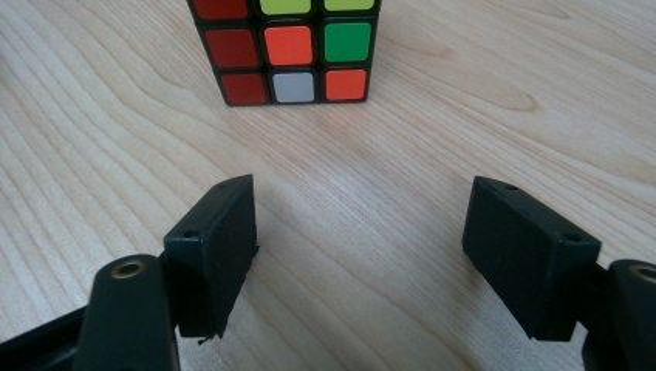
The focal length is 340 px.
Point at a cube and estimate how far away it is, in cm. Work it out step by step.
Location: (290, 51)
Edges: (208, 53), (373, 53)
Size in the image = 373 - 208 = 165 px
True size ~ 5.4 cm
Distance = focal length * true size / size in the image = 340 * 5.4 / 165 = 11.1 cm
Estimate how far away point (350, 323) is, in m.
0.093
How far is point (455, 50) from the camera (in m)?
0.148
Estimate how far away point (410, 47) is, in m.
0.149
